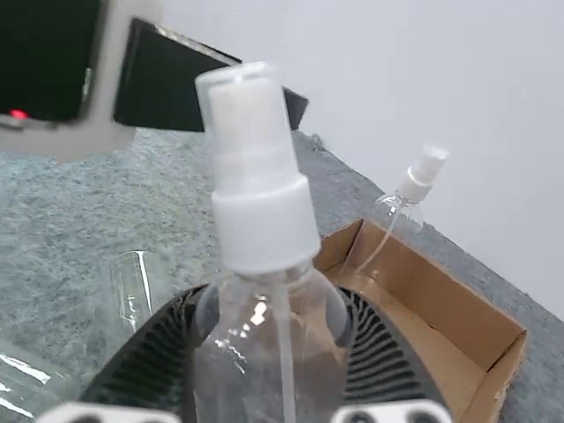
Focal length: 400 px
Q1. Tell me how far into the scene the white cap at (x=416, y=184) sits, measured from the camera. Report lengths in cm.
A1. 28.7cm

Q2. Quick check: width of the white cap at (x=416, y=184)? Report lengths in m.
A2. 0.019m

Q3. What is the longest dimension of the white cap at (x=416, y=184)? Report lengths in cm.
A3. 4.3cm

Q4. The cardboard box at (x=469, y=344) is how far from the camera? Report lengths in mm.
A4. 341mm

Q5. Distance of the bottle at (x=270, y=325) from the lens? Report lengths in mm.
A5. 94mm

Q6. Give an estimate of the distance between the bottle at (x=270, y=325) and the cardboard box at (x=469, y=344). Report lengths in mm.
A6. 306mm

